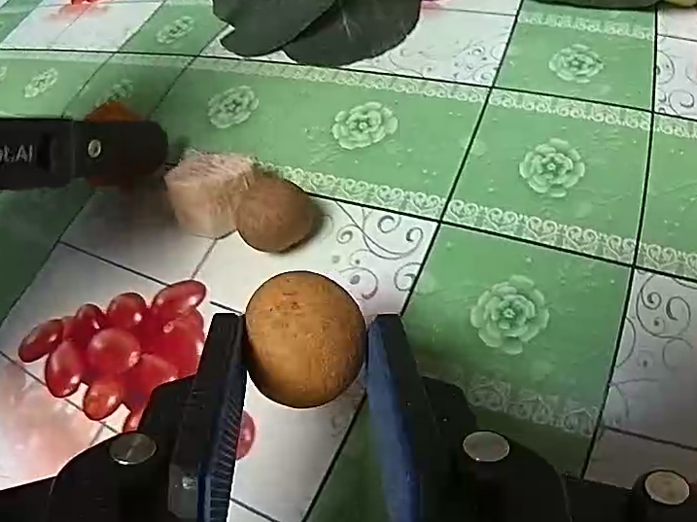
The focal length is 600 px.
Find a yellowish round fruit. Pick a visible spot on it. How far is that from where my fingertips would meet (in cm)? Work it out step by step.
Where the fingertips would meet: pixel (299, 348), depth ≈ 12.9 cm
Yellowish round fruit: pixel (302, 318), depth ≈ 11.3 cm
Forward = object depth − fingertip depth = 11.3 − 12.9 = -1.6 cm
Right of the fingertips ≈ 0.0 cm
Down from the fingertips ≈ -1.1 cm
Total distance = √(forward² + right² + down²) = √((-1.6)² + 0.0² + (-1.1)²) = 1.9 cm
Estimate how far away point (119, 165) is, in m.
0.203
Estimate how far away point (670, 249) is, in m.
0.145
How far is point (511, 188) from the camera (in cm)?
17.6
